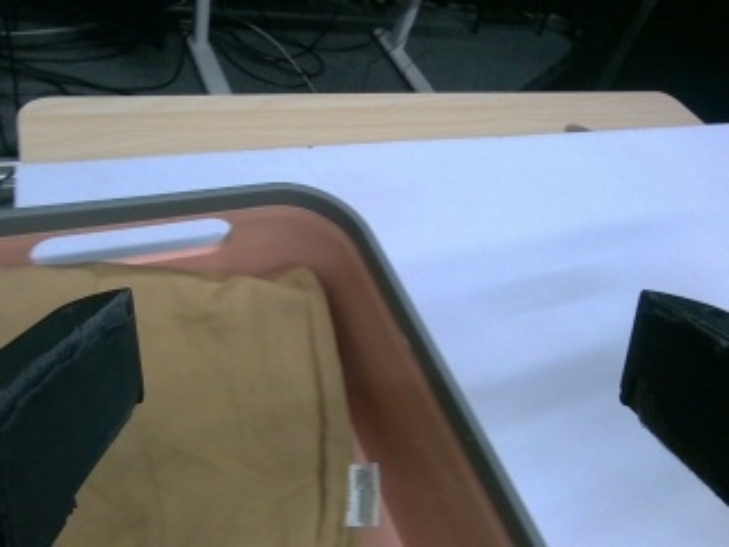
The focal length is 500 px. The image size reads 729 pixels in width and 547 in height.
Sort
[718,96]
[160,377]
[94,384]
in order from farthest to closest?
1. [718,96]
2. [160,377]
3. [94,384]

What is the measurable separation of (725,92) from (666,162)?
3.353 ft

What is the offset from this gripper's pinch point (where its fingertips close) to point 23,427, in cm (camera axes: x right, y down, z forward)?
(-4.3, 1.0, -5.9)

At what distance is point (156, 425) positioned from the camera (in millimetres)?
203

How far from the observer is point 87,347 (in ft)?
0.22

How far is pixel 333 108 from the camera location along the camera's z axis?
46.9 cm

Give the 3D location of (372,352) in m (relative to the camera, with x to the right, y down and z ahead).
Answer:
(0.003, 0.037, 0.232)

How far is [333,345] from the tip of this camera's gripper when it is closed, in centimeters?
13.2

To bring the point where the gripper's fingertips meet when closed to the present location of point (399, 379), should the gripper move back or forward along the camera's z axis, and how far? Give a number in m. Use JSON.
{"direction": "forward", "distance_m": 0.103}

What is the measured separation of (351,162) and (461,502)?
275 mm

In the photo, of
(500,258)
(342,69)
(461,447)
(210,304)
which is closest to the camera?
(461,447)

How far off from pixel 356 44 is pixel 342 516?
192.4 cm

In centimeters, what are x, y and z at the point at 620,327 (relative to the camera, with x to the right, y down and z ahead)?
(18.9, 4.0, 37.5)

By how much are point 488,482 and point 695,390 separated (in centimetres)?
12.0

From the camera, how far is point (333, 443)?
224mm

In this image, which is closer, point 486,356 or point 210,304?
point 210,304

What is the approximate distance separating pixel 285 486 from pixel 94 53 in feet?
5.40

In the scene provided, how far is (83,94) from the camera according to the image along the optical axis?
133.3cm

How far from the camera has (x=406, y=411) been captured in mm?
216

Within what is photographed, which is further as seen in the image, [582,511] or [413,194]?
[413,194]

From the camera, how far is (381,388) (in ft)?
0.75

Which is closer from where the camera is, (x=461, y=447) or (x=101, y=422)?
(x=101, y=422)

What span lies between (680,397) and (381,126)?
42.9 cm

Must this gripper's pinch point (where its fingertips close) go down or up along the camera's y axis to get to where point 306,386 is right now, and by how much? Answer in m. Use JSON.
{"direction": "down", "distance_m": 0.046}

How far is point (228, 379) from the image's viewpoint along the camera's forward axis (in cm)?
22.6

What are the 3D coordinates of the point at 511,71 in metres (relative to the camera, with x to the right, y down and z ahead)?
(0.618, -0.853, 2.122)

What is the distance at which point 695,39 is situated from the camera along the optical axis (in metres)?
1.35
